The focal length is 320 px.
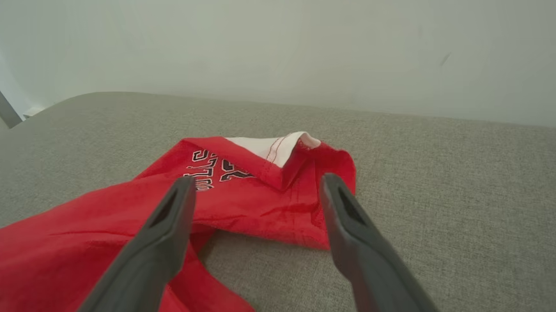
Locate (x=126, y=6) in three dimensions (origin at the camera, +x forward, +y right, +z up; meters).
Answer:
(0.531, -0.266, 0.264)

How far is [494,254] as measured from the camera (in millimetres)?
168

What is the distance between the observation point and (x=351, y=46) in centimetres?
41.4

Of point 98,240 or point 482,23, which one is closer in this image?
point 98,240

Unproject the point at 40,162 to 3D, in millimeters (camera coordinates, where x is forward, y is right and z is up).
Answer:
(313, -248, -7)

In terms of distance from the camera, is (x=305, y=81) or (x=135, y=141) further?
(x=305, y=81)

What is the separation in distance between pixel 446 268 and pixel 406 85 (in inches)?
11.99

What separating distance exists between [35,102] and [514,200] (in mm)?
1138

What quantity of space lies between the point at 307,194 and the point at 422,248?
0.238ft

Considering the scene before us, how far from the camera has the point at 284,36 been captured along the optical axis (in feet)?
1.46

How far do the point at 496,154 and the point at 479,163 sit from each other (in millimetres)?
18

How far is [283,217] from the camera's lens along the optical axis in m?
0.19

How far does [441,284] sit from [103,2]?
0.66 meters

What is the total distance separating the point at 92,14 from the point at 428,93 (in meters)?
0.61

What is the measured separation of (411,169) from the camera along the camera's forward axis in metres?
0.23

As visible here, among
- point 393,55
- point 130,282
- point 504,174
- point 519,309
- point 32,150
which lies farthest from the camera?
point 393,55

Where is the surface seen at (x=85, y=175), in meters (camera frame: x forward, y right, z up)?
(0.278, -0.175, -0.018)

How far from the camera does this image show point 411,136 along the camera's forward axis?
264 millimetres

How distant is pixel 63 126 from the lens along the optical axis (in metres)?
0.38

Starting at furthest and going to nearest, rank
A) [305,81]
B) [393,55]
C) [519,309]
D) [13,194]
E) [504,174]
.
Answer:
[305,81] → [393,55] → [13,194] → [504,174] → [519,309]

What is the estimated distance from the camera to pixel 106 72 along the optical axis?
0.67 metres

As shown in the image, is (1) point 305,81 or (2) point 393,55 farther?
(1) point 305,81

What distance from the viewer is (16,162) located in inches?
12.81
